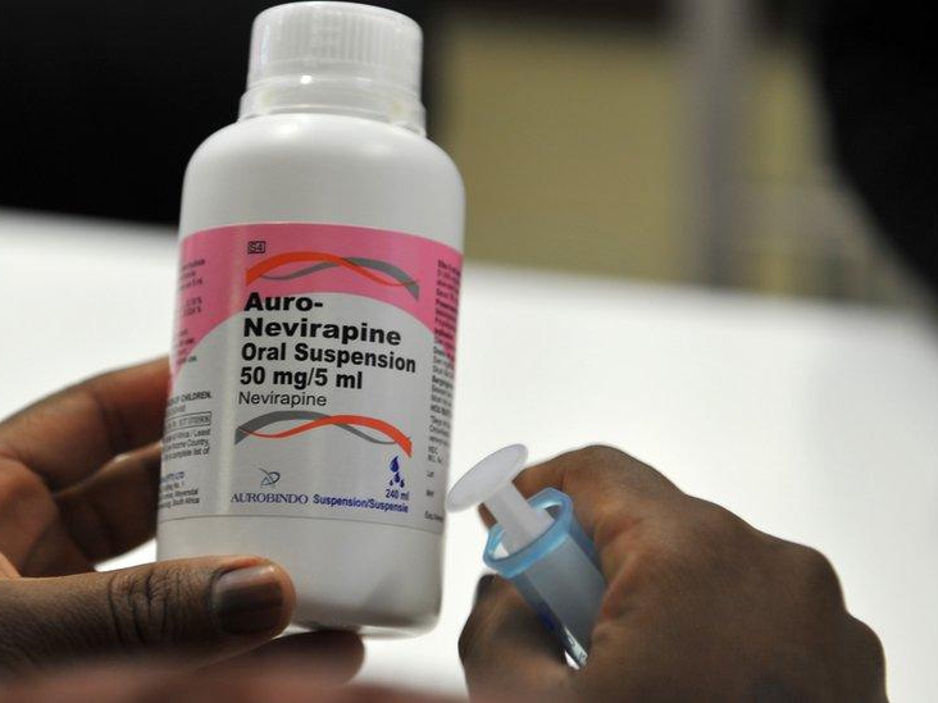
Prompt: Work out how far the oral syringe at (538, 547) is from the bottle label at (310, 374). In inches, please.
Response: 2.6

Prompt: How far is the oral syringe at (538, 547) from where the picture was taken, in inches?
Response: 17.9

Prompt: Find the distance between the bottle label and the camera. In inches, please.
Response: 17.9

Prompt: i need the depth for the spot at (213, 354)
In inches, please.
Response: 18.4

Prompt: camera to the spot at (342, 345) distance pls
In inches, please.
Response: 18.0

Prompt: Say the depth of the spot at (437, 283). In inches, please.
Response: 18.6

